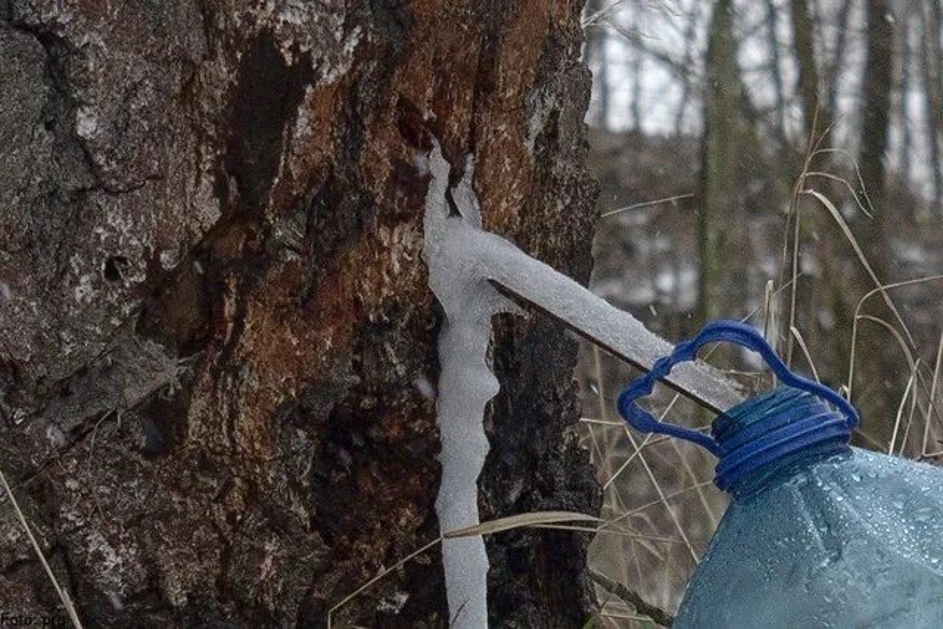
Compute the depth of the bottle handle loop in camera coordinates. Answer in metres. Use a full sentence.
The bottle handle loop sits 0.815 m from the camera.
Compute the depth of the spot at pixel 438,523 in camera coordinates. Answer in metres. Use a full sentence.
The spot at pixel 438,523 sits 0.911 m from the camera.
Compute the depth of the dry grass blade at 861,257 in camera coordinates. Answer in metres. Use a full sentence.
The dry grass blade at 861,257 sits 1.128 m from the camera.
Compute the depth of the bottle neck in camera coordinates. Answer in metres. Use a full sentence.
The bottle neck sits 0.810 m from the camera.
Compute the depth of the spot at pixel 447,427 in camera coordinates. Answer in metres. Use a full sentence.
The spot at pixel 447,427 sits 0.901 m from the camera.
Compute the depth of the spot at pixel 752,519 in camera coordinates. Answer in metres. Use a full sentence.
The spot at pixel 752,519 sits 0.846 m from the camera.
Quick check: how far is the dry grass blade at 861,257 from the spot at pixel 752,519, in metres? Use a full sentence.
The dry grass blade at 861,257 and the spot at pixel 752,519 are 0.317 m apart.
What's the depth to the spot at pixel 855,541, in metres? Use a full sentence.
The spot at pixel 855,541 lies at roughly 0.836 m from the camera.
